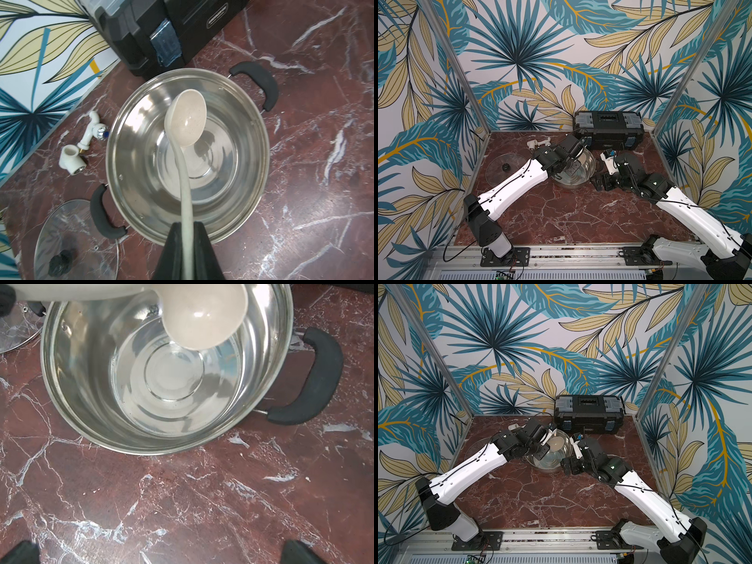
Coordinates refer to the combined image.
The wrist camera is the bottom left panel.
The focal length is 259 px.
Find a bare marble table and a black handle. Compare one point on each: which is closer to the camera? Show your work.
Bare marble table: at (153, 499), depth: about 32.9 cm
Black handle: at (313, 380), depth: about 20.5 cm
Compare the depths: 20.5 < 32.9
Closer to the camera: black handle
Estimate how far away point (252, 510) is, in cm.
29.9
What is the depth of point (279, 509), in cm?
29.3
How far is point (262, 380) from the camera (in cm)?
22.9
